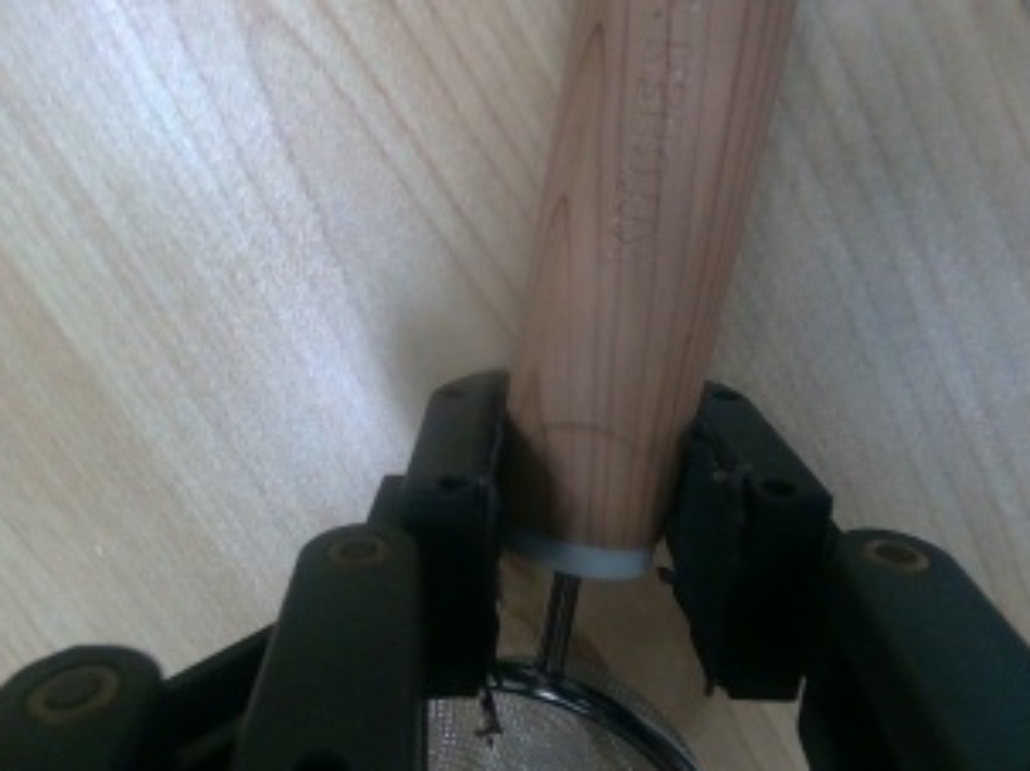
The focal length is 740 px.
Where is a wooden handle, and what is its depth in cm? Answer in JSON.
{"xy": [671, 73], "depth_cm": 7.2}
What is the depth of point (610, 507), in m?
0.086
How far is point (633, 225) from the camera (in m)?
0.076
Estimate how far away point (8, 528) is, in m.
0.120
